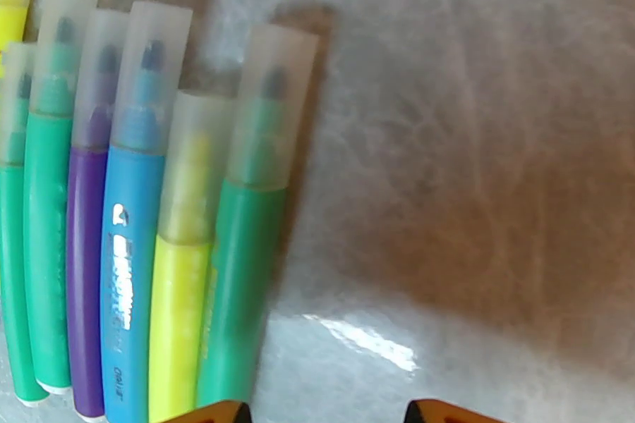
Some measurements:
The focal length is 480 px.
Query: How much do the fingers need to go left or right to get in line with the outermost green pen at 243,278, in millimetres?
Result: Close to 19mm left.
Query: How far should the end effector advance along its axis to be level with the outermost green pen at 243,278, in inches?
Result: The outermost green pen at 243,278: 1.1in.
